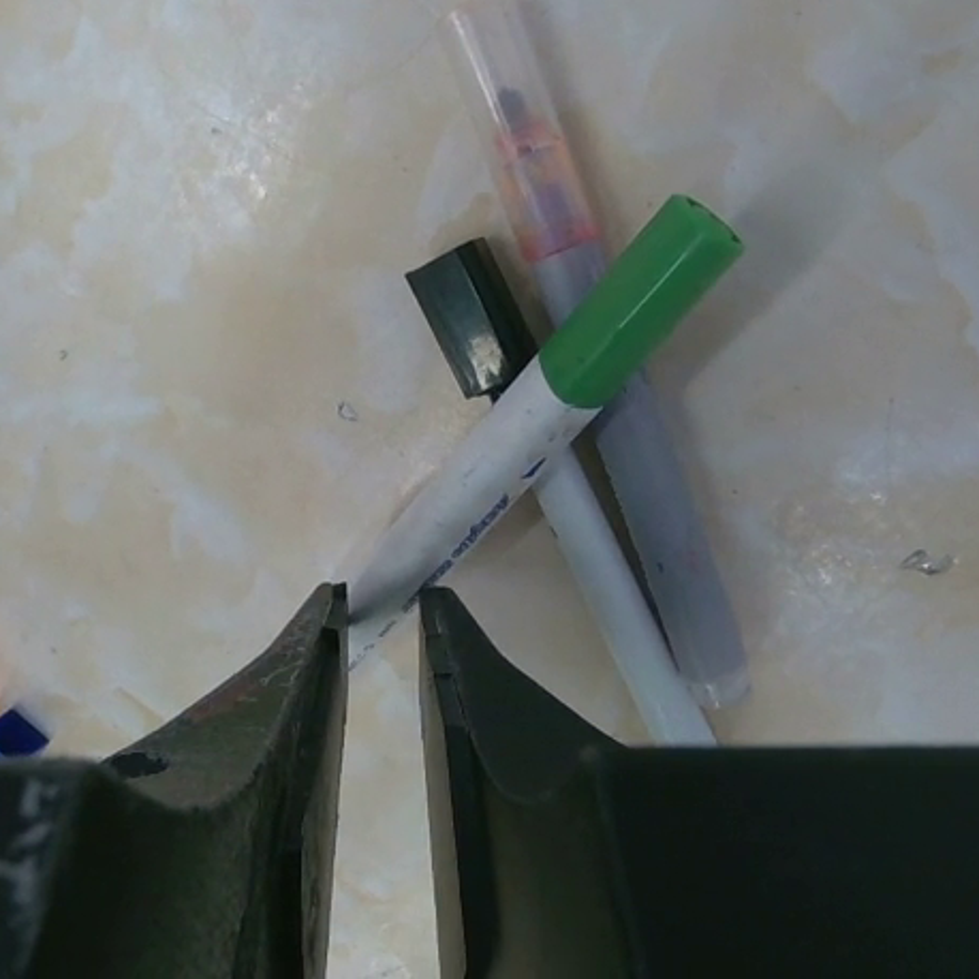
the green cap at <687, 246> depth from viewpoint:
11.1 cm
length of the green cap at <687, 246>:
3.2 cm
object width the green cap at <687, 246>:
1.2 cm
